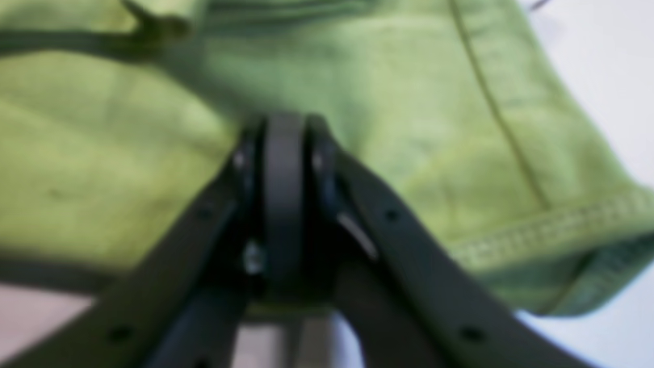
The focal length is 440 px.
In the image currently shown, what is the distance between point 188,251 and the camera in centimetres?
7.3

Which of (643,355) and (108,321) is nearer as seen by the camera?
(108,321)

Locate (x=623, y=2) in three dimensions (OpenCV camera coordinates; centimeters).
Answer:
(8.7, -5.4, 13.5)

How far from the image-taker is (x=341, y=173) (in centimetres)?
9.4

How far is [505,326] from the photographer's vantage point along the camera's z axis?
6.0cm

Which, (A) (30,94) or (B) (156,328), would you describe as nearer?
(B) (156,328)

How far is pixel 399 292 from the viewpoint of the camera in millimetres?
68

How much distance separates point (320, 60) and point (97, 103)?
63 mm

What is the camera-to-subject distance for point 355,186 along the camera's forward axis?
90 mm

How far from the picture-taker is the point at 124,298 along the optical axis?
0.063 meters

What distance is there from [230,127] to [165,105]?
0.064 ft

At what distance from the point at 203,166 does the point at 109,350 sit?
0.070 metres

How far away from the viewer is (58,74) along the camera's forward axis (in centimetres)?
12.0

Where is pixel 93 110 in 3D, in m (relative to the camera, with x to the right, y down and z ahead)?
(-0.065, -0.020, 0.119)

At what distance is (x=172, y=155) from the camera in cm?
11.8

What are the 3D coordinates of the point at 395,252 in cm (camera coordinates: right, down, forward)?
(1.1, 1.1, 7.3)

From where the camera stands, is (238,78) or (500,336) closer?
(500,336)

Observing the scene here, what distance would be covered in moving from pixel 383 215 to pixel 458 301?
0.023 meters

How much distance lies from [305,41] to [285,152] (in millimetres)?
44

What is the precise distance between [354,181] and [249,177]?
0.023 metres

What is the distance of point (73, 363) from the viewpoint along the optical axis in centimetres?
5.0
